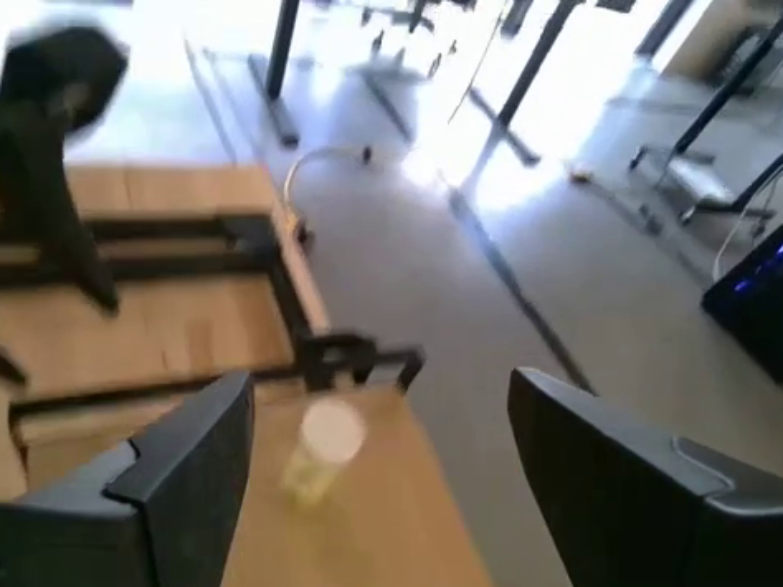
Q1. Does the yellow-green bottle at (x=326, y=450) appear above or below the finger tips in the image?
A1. Below

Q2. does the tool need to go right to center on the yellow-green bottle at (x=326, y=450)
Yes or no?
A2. No

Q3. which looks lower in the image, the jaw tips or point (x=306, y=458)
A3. Point (x=306, y=458)

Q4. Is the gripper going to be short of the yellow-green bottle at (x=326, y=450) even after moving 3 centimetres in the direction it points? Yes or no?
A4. Yes

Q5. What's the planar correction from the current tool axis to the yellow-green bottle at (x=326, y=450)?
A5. Left 1.6 centimetres, down 7.7 centimetres

